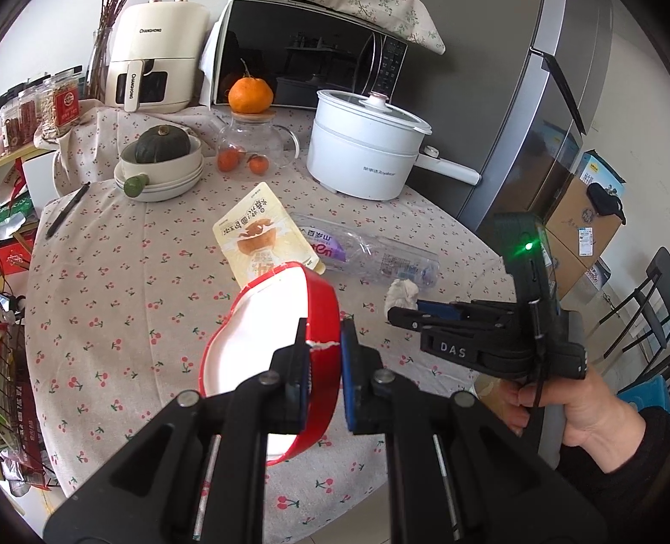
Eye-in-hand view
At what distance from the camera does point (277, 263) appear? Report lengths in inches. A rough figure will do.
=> Maybe 11 inches.
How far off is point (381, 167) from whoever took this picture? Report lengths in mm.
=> Close to 429 millimeters.
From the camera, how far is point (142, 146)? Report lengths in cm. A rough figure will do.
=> 29 centimeters.
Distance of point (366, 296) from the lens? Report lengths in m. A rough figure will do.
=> That's 0.33 meters.
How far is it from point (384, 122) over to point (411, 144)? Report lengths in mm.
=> Approximately 73 millimeters.
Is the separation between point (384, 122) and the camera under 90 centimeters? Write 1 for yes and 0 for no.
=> 1
